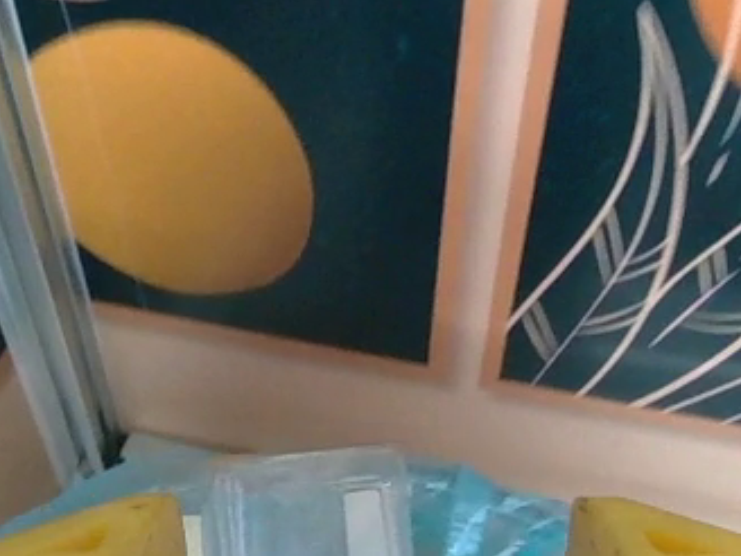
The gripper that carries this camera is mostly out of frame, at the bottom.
Operator: What is the Euclidean distance from the gripper fingertips to the blue liner at x=536, y=534 (m)? Answer in a sentence.
Robot: The blue liner at x=536, y=534 sits 0.184 metres from the gripper's fingertips.
